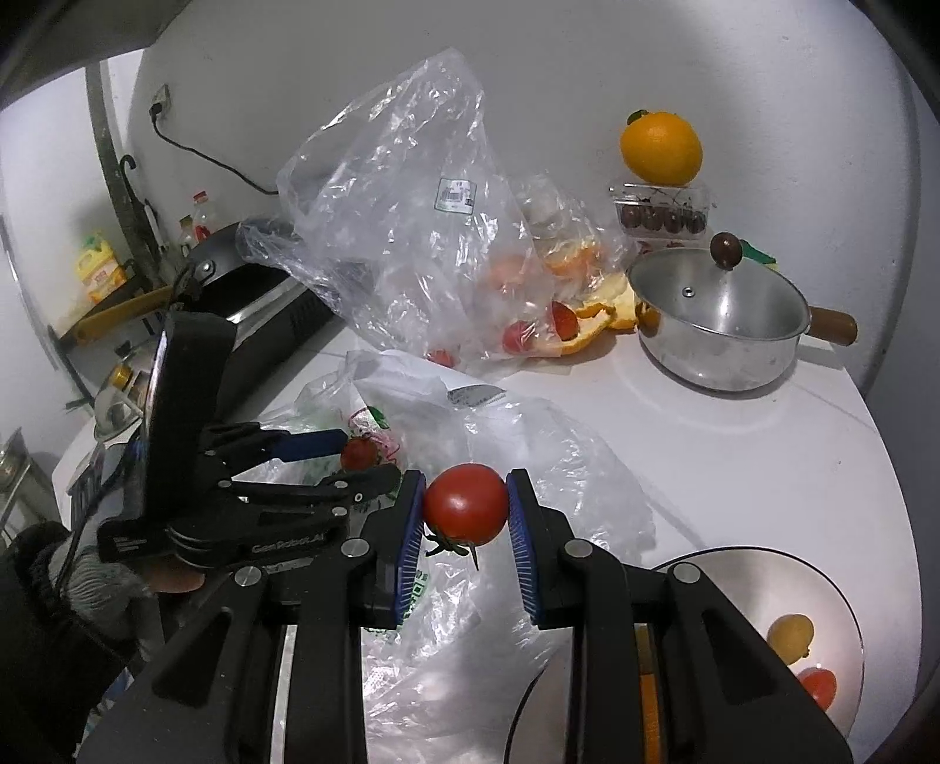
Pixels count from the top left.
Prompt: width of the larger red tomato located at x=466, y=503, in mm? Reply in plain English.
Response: The width across the larger red tomato located at x=466, y=503 works out to 27 millimetres.

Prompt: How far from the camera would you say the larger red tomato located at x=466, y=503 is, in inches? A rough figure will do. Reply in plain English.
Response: Seen from the camera, the larger red tomato located at x=466, y=503 lies at a depth of 4 inches.

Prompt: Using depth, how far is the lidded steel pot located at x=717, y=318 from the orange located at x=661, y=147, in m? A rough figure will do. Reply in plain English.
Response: The distance from the lidded steel pot located at x=717, y=318 to the orange located at x=661, y=147 is 0.19 metres.

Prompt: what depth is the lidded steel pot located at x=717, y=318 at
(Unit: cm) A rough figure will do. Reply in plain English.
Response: The lidded steel pot located at x=717, y=318 has a depth from the camera of 27 centimetres.

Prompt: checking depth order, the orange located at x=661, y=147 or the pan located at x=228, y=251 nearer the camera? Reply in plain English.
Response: In the comparison between the orange located at x=661, y=147 and the pan located at x=228, y=251, the closer to the camera is the orange.

